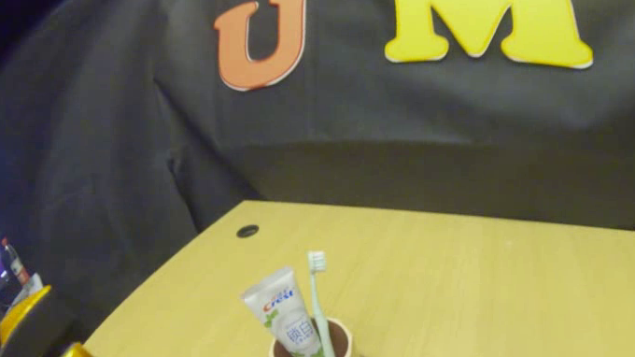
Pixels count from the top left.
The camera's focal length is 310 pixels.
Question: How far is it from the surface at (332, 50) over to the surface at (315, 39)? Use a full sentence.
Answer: The segment joining the surface at (332, 50) and the surface at (315, 39) has a length of 0.050 meters.

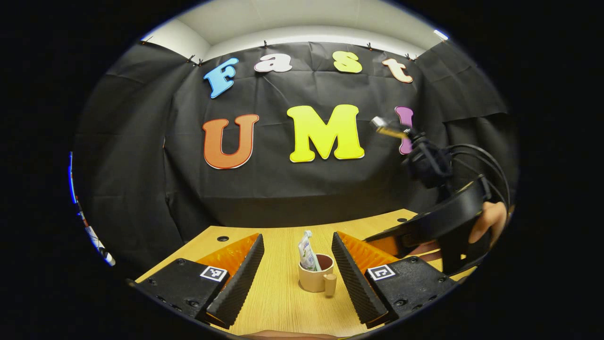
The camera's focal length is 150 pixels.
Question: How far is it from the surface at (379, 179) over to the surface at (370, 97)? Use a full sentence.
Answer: The segment joining the surface at (379, 179) and the surface at (370, 97) has a length of 0.506 meters.

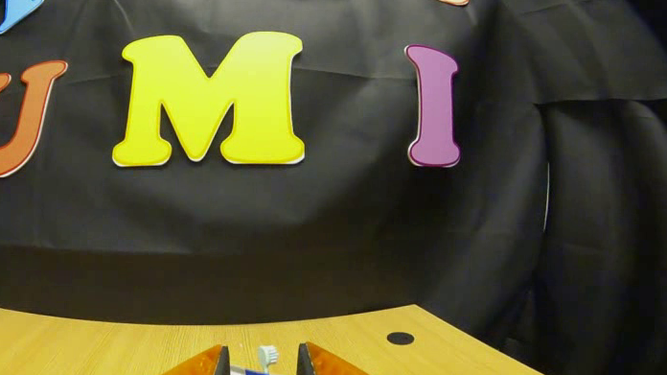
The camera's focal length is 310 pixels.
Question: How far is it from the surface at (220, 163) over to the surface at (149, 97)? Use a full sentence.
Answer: The segment joining the surface at (220, 163) and the surface at (149, 97) has a length of 0.195 meters.

